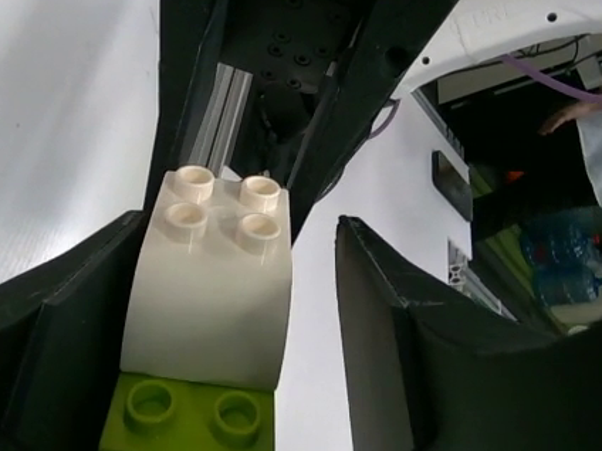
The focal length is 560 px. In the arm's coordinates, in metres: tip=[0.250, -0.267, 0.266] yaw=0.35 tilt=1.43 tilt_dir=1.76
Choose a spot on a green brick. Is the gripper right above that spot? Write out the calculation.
Green brick: pixel (181, 440)
Going straight down, the gripper lands at: (235, 227)
Offset right in the image ≈ -0.021 m
Offset up in the image ≈ -0.052 m
Image right, in the arm's axes = (cos(yaw), sin(yaw)) = (cos(0.35), sin(0.35)) = (0.939, 0.343)
Image up, in the arm's axes = (-sin(yaw), cos(yaw)) = (-0.343, 0.939)
Move = offset right * image right + offset up * image up = -0.021 * (0.939, 0.343) + (-0.052) * (-0.343, 0.939) = (-0.002, -0.056) m
Target = tip + move = (0.250, -0.267) + (-0.002, -0.056) = (0.248, -0.323) m
Length of the move = sqrt((-0.002)^2 + (-0.056)^2) = 0.056 m
Lined up (within 0.02 m)? 0.056 >= 0.02, so no
